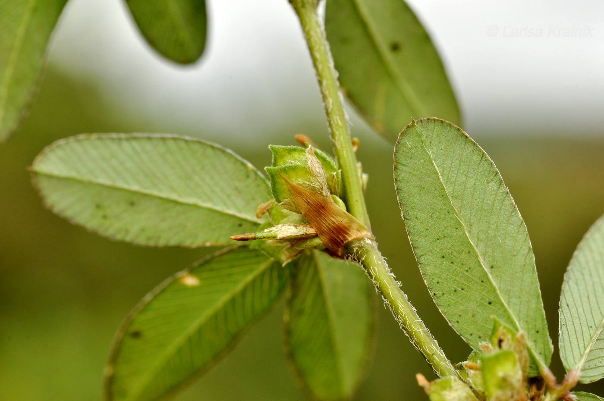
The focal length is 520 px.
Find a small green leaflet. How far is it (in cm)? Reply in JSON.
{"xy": [469, 236], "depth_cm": 2.4}
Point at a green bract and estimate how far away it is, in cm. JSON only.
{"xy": [298, 170], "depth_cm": 2.5}
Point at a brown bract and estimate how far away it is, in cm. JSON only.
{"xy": [327, 218], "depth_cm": 2.5}
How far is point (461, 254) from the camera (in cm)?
2.4
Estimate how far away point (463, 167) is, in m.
0.03
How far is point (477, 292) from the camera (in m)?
0.02
